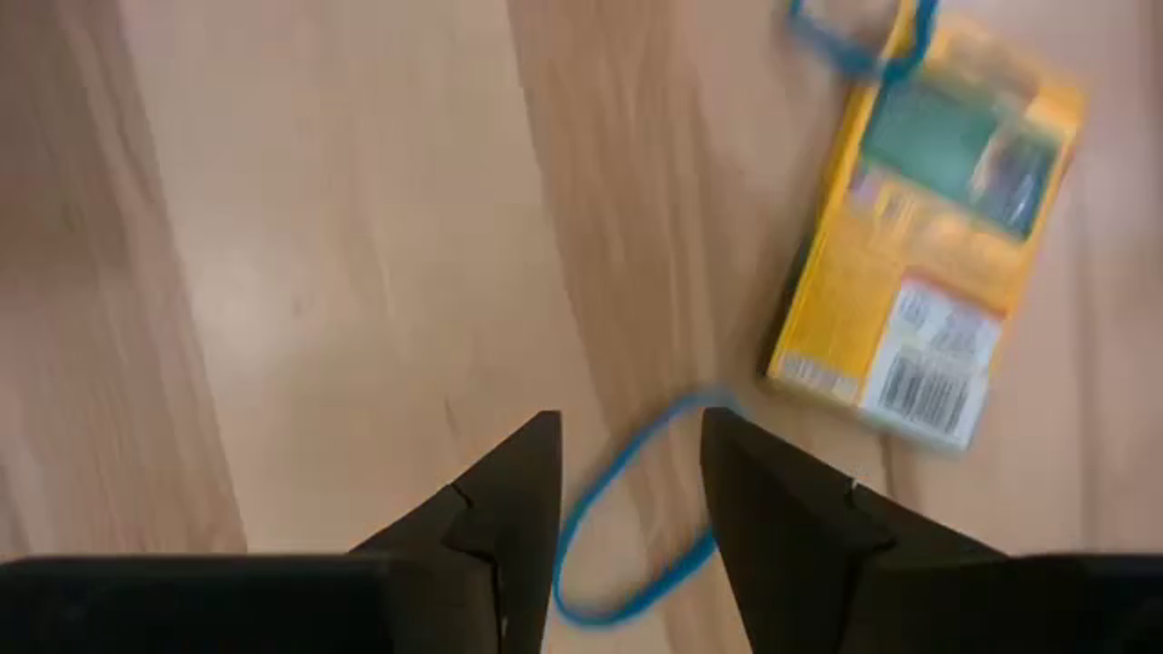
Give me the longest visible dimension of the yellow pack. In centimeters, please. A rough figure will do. About 11 cm.
